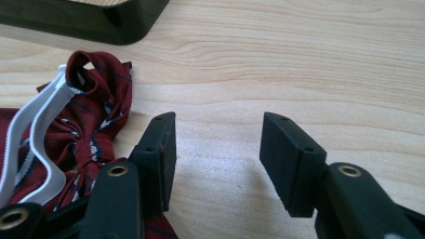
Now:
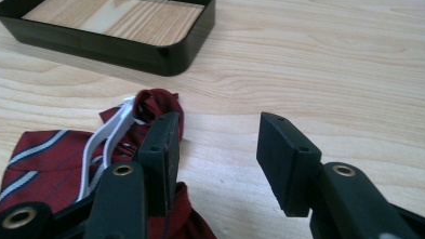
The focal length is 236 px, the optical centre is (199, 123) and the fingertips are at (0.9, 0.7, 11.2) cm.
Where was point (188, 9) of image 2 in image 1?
out of view
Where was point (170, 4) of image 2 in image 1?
out of view
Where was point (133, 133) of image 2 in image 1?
[73, 106]
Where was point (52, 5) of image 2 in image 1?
out of view
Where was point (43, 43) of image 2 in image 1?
out of view
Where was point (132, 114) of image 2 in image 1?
[67, 82]
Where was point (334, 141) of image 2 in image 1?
[306, 106]
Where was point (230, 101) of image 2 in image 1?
[192, 68]
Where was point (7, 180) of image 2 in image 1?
out of view
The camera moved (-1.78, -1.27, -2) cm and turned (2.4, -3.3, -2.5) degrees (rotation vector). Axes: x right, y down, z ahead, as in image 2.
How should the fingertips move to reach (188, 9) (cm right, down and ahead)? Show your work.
Match in image 1: out of view, so can't triangulate
Depth by eye ≈ 23.2 cm
Right of the camera = (x - centre x) · depth / focal length = (188 - 199) · 23.2 / 236 = -1.1 cm
Down from the camera = (y - centre y) · depth / focal length = (9 - 123) · 23.2 / 236 = -11.2 cm
From the fingertips = (right, down, depth) - fingertips = (-1.1, -11.2, 23.2) - (0.9, 0.7, 11.2) = (-2.0, -11.9, 12.0) cm
Between the fingers? no
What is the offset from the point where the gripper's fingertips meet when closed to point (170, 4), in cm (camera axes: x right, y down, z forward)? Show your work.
Match in image 1: out of view, so can't triangulate
Depth by eye ≈ 23.9 cm
Right of the camera = (x - centre x) · depth / focal length = (170 - 199) · 23.9 / 236 = -2.9 cm
Down from the camera = (y - centre y) · depth / focal length = (4 - 123) · 23.9 / 236 = -12.1 cm
From the fingertips = (right, down, depth) - fingertips = (-2.9, -12.1, 23.9) - (0.9, 0.7, 11.2) = (-3.8, -12.8, 12.7) cm
Between the fingers? no
